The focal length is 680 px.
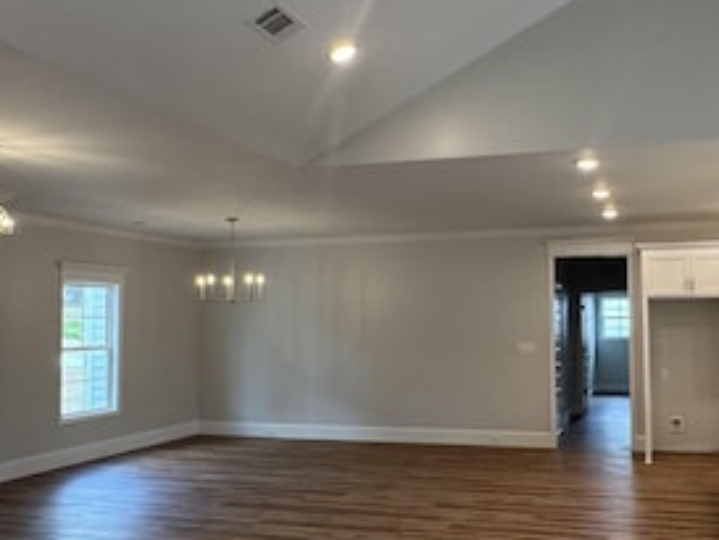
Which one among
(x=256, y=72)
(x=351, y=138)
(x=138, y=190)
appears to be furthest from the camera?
(x=138, y=190)

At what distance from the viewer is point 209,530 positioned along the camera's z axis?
5.32m

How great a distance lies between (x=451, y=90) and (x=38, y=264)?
514 cm

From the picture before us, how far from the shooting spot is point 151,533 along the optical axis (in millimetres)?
5349

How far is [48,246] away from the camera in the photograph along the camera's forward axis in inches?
314

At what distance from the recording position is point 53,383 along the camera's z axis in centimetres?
796

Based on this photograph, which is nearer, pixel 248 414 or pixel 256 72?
pixel 256 72

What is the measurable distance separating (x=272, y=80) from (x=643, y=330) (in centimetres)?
513

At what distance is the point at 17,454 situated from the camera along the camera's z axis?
7532 mm

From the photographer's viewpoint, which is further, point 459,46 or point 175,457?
point 175,457

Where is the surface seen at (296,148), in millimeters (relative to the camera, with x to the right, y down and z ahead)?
(-373, -833, 4932)

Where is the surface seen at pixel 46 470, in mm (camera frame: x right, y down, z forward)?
(-3107, 2089, 7804)

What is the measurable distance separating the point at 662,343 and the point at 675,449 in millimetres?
1241

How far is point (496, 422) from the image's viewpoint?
825 centimetres

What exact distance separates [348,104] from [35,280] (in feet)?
15.4

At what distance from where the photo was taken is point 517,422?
8126 millimetres

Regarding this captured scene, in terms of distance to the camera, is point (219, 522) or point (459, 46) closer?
point (459, 46)

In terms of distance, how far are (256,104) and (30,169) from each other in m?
2.28

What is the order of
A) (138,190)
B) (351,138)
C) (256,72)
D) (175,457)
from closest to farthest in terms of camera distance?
(256,72) < (351,138) < (138,190) < (175,457)

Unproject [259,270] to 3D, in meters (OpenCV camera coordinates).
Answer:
(-1.23, 0.01, 9.81)

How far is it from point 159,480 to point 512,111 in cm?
503

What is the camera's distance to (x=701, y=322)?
750cm

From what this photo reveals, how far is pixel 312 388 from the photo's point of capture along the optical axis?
30.8 ft
